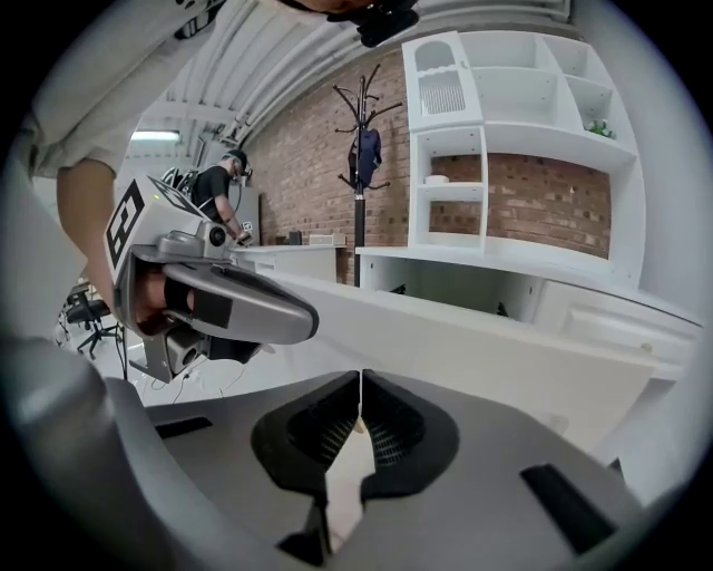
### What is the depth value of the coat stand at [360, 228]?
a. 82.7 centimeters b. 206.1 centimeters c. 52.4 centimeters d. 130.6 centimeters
a. 82.7 centimeters

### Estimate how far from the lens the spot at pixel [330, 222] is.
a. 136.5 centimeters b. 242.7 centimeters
a. 136.5 centimeters

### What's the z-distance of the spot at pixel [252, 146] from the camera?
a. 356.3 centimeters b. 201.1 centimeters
b. 201.1 centimeters

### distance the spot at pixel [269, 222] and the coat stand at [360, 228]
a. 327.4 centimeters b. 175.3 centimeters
b. 175.3 centimeters

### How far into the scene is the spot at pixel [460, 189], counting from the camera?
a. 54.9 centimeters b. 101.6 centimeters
a. 54.9 centimeters

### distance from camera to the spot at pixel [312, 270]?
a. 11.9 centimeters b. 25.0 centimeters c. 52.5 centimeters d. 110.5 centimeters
d. 110.5 centimeters

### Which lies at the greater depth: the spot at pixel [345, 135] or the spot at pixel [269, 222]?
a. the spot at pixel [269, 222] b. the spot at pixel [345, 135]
a. the spot at pixel [269, 222]

